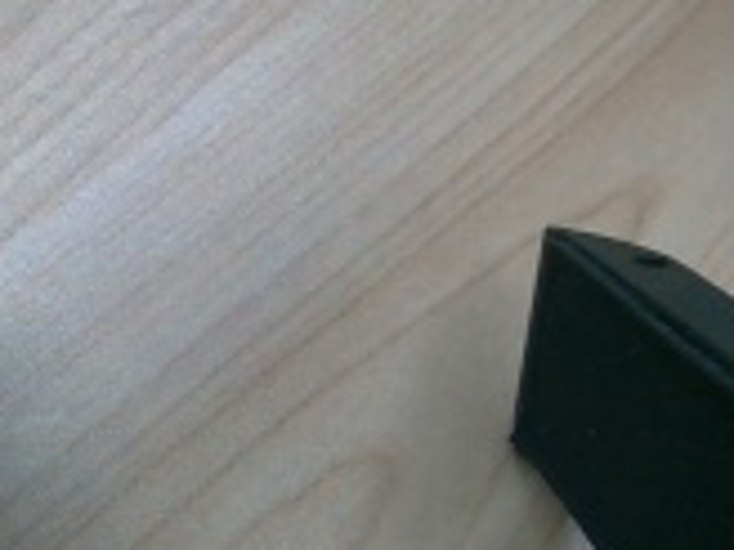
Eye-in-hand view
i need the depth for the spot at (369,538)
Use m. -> That's 0.101m.
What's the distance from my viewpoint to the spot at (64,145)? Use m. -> Depth: 0.116m.
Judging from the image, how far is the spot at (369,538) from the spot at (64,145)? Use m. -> roughly 0.059m
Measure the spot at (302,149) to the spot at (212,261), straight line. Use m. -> 0.020m or so.
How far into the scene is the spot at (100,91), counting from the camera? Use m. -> The spot at (100,91) sits about 0.121m away.
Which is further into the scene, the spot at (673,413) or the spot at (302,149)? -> I think the spot at (302,149).
